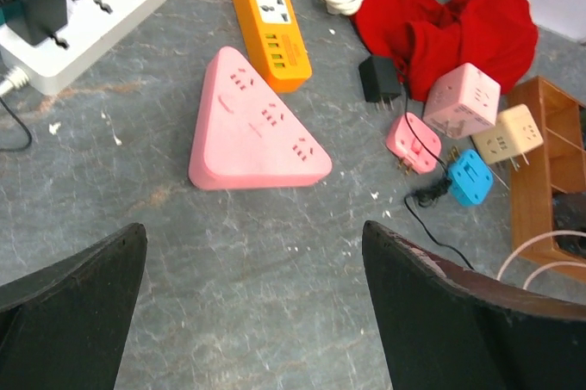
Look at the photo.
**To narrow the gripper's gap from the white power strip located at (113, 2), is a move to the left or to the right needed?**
left

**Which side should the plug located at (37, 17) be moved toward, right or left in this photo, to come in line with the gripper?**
right

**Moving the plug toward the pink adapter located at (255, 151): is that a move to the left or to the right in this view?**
right

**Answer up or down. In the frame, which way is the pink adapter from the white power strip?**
down

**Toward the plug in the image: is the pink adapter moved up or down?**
up

